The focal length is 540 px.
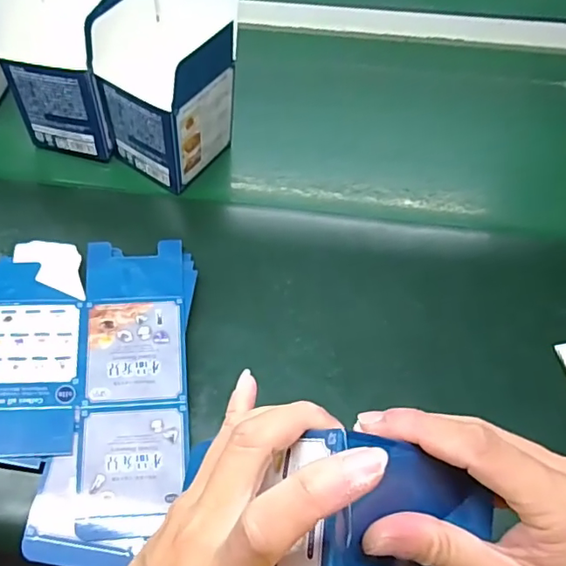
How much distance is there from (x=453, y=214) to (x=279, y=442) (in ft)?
1.202

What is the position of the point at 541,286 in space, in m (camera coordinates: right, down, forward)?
(0.209, 0.008, 0.482)

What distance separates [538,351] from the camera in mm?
450

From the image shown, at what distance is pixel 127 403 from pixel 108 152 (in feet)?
0.816

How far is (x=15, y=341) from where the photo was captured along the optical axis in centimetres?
39.0

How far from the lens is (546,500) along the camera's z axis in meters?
0.193

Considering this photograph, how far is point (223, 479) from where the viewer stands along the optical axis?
192 millimetres

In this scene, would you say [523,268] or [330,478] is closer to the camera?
[330,478]

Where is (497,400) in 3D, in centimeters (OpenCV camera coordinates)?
(16.2, 9.3, 43.4)

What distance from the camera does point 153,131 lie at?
17.83 inches

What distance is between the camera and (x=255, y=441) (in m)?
0.195

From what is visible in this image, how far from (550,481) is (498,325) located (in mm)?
284

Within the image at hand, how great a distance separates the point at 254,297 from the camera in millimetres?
458

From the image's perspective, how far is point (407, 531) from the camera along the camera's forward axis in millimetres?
206

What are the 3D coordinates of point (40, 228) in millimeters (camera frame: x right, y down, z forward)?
(-218, -48, 467)

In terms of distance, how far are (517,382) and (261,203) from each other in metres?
0.259

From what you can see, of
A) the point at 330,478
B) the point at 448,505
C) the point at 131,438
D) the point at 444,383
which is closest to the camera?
the point at 330,478

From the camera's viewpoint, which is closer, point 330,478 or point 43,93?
point 330,478

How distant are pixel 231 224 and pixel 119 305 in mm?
128

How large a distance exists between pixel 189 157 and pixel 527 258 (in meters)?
0.300

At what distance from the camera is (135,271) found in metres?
0.438

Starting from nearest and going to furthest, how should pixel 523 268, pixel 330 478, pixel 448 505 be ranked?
1. pixel 330 478
2. pixel 448 505
3. pixel 523 268

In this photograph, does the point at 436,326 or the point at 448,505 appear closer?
the point at 448,505
